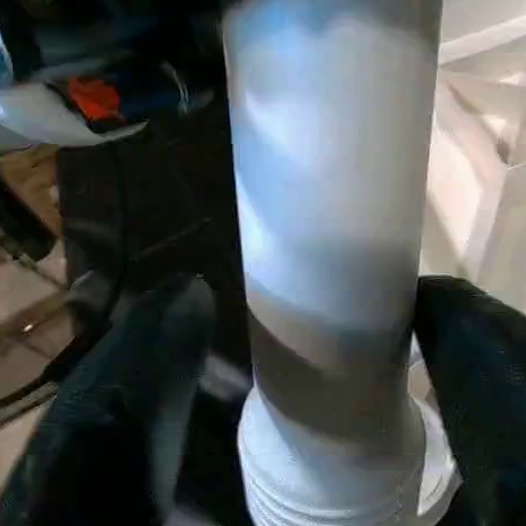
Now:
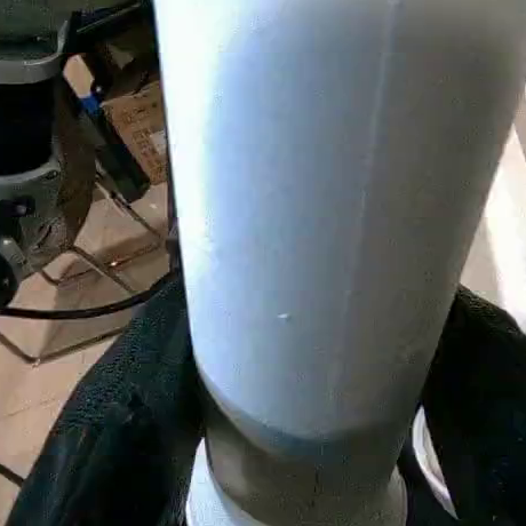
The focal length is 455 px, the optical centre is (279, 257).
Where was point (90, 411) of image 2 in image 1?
on the gripper
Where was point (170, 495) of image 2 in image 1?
on the gripper
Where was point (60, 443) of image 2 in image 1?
on the gripper
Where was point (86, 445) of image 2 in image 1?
on the gripper
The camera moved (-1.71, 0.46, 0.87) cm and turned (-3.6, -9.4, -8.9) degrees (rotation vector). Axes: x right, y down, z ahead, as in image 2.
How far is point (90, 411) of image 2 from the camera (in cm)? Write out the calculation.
Match in image 1: it moves with the camera, so can't triangulate
Depth by eye ≈ 6.2 cm
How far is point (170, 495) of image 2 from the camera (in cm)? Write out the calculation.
Match in image 1: it moves with the camera, so can't triangulate
Depth by eye ≈ 6.7 cm
